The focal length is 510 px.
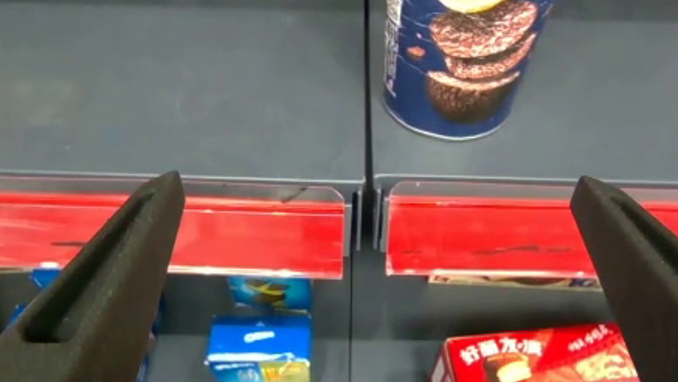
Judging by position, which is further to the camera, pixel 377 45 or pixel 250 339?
pixel 250 339

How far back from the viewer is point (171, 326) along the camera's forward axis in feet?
1.980

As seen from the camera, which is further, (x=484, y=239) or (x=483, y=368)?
(x=483, y=368)

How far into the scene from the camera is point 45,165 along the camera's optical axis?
246 millimetres

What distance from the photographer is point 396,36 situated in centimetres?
23.8

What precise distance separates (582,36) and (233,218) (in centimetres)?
24.2

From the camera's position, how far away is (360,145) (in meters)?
0.259

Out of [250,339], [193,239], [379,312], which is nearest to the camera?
[193,239]

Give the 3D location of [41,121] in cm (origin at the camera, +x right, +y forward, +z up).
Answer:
(-15.5, 26.4, 3.6)

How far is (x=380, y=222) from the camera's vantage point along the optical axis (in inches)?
9.88

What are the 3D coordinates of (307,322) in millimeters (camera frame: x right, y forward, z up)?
(-30, 499, -131)

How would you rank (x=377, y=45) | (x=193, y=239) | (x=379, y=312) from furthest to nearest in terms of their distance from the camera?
(x=379, y=312), (x=377, y=45), (x=193, y=239)

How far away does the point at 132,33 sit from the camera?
12.25 inches

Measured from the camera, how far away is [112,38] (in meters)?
0.308

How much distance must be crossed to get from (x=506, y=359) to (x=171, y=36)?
0.417 meters

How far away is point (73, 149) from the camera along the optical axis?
0.252 m

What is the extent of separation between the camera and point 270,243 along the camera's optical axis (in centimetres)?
24.6

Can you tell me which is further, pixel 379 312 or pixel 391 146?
pixel 379 312

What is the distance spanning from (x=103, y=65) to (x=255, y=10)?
3.89 inches

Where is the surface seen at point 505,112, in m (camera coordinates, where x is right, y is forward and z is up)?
(0.087, 0.263, 0.041)

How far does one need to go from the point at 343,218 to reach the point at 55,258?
0.145m

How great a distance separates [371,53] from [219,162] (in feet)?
0.378

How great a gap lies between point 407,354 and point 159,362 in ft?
0.953
